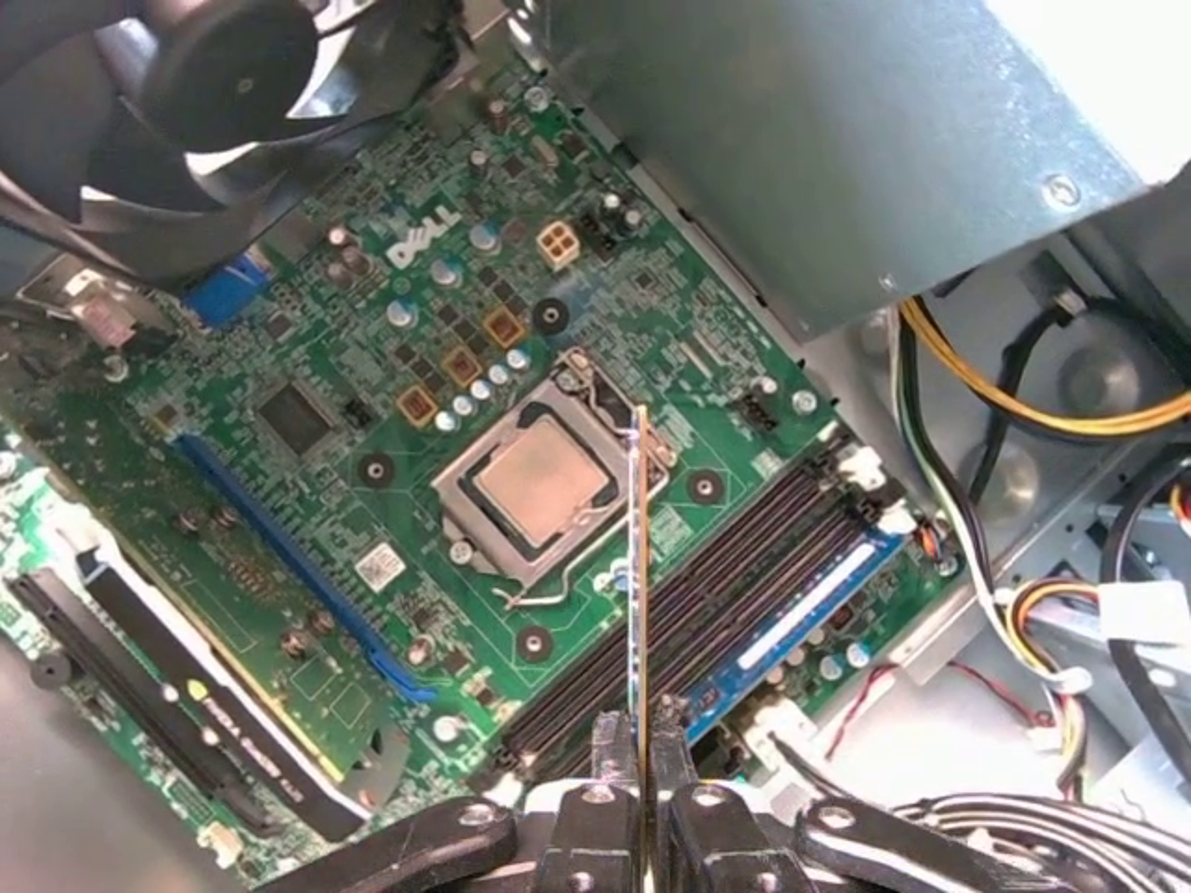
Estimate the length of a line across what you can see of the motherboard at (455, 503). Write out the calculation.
Real span ≈ 24.5 cm
Edge pixels: (134, 770), (723, 282)
Span in pixels = √((723 − 134)² + (770 − 282)²) = 765 px
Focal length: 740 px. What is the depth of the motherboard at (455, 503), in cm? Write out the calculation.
Depth = focal length × real span / span in pixels = 740 × 24.5 / 765 = 23.7 cm
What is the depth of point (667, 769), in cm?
12.3
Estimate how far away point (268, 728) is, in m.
0.16
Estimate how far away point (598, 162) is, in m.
0.24
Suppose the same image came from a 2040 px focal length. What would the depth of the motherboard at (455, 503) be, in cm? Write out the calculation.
Depth = focal length × real span / span in pixels = 2040 × 24.5 / 765 = 65.3 cm
